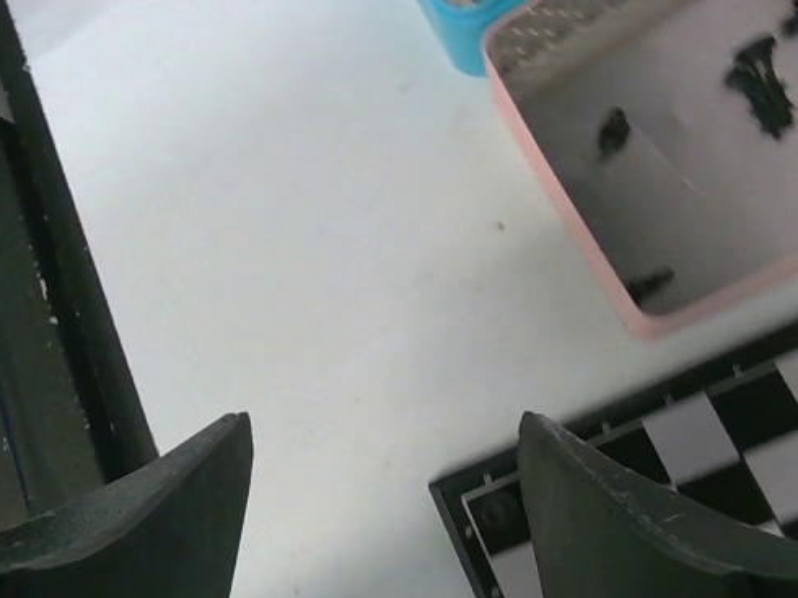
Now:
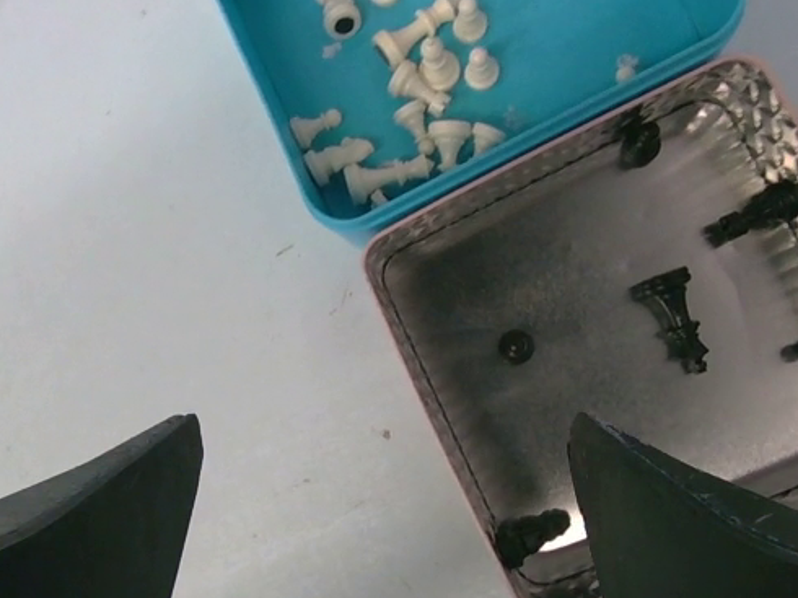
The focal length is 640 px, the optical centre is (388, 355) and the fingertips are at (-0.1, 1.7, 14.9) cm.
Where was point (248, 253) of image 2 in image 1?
[374, 91]
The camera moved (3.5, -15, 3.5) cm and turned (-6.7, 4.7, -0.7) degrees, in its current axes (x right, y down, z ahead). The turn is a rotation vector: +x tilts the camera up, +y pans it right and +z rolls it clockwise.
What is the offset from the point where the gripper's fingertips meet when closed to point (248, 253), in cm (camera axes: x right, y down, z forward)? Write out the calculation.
Same point in image 1: (374, 91)
Lens distortion: small
Without the rotation = (374, 91) rotated by (6.7, -4.7, 0.7) degrees = (323, -4)
Disparity in y = -4 - 253 = -257 px
Pixels from centre = -4 - 355 = -359 px
Depth = (focal length * move down - pixels from centre * move ahead) / disparity = (640 * (-15) - (-359) * 3.5) / (-257) = (-9600 - (-1256.5)) / (-257) = -8343.5 / (-257) = 32.5 cm
Right of the camera = (x - centre x) * depth / focal length = (248 - 388) * 32.5 / 640 = -7.1 cm
Down from the camera = (y - centre y) * depth / focal length = (253 - 355) * 32.5 / 640 = -5.2 cm
Offset = (right, down, depth) - fingertips = (-7.1, -5.2, 32.5) - (-0.1, 1.7, 14.9) = (-7.0, -6.9, 17.6) cm
Would the fingertips close on that exact spot? no
